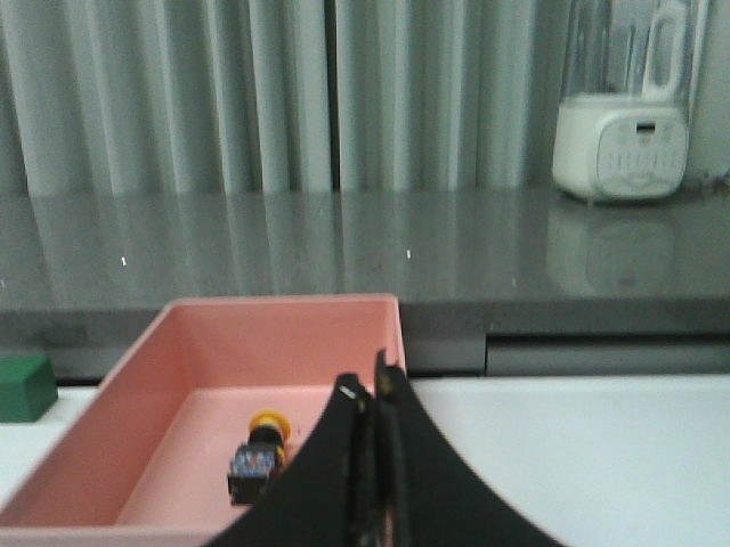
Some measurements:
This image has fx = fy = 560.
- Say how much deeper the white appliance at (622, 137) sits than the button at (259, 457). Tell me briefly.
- Looks like 494 mm.
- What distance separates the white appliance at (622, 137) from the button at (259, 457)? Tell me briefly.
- The distance is about 804 mm.
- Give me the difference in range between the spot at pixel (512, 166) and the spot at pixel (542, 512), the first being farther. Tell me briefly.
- I'd say 762 mm.
